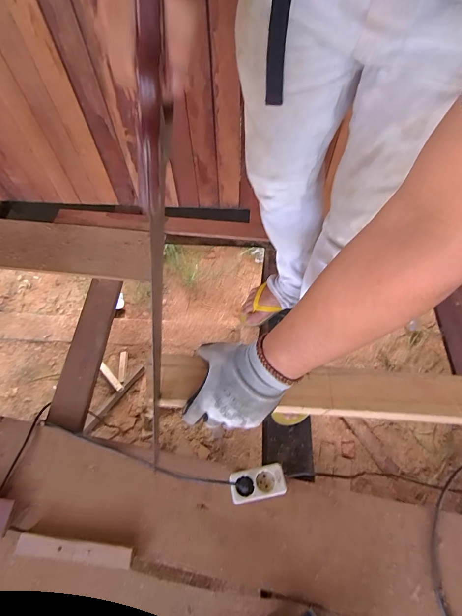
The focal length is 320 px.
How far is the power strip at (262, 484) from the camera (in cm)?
64.9
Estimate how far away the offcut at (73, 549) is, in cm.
60.7
